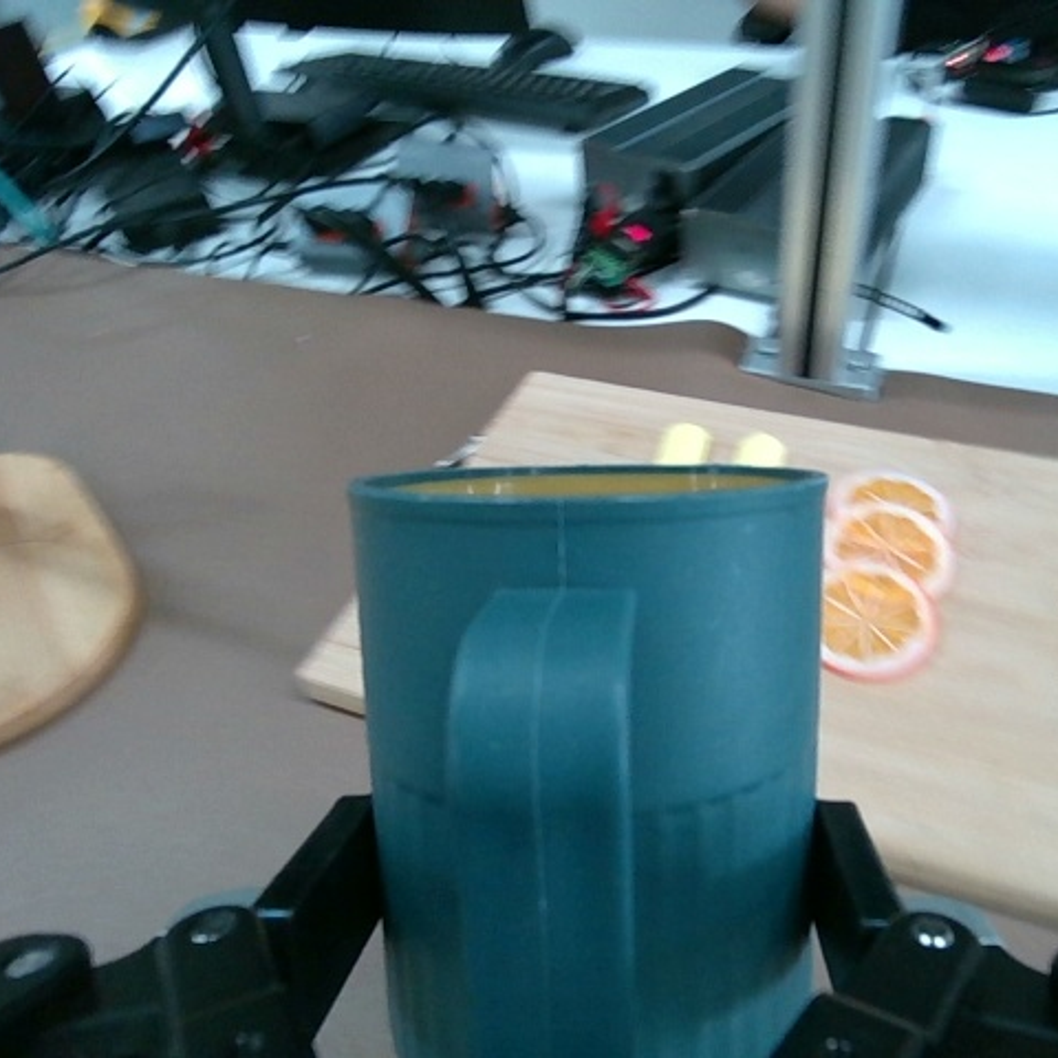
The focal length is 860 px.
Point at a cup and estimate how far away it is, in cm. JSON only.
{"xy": [591, 638], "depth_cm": 9.7}
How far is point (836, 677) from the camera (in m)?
0.343
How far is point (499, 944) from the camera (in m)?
0.096
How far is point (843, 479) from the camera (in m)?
0.427
